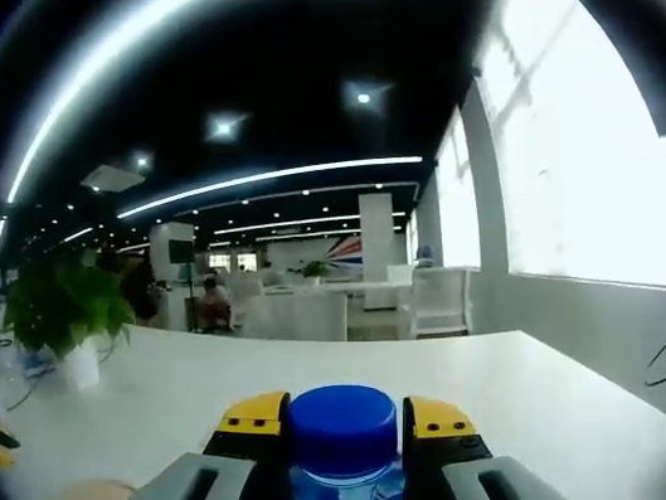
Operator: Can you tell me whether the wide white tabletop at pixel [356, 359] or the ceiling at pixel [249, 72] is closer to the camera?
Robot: The wide white tabletop.
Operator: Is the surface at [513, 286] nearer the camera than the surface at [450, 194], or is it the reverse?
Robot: The surface at [513, 286].
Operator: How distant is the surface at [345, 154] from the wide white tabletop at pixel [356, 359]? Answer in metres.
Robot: ~3.70 m.
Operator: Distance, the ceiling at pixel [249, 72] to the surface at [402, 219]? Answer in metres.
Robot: ~4.22 m.
